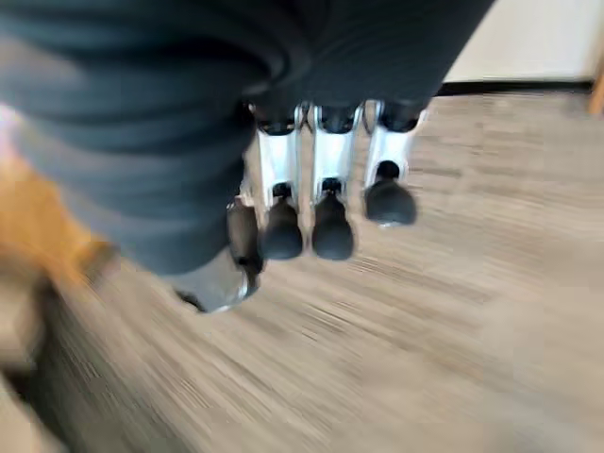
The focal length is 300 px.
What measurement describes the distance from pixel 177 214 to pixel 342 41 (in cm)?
11.8

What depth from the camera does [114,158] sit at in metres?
0.131

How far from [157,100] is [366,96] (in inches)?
4.21

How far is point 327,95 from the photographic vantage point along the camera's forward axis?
0.523ft

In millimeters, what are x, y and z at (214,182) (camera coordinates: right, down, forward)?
(-39, -31, 160)

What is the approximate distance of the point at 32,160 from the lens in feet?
0.438

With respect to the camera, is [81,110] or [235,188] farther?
[235,188]

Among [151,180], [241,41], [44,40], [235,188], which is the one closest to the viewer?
[44,40]

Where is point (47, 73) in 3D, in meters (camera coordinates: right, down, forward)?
(-0.081, -0.057, 0.100)

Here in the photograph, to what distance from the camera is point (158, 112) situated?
0.390ft

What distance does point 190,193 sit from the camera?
15.8cm

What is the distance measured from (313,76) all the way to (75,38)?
0.097 meters

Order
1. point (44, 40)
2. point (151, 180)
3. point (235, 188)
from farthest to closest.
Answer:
1. point (235, 188)
2. point (151, 180)
3. point (44, 40)

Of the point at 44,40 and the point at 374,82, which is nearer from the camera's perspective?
the point at 44,40

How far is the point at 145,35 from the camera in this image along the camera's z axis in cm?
9.8

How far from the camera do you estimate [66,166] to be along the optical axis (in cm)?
13.4

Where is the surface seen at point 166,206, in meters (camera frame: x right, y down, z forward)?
(-0.065, -0.019, 0.160)

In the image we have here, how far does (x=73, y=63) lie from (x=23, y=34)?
0.049ft

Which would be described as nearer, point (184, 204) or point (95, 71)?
point (95, 71)

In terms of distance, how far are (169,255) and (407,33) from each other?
0.175 metres

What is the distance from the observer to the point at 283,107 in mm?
162

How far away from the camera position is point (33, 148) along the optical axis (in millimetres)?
129

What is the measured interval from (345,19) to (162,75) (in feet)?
0.254
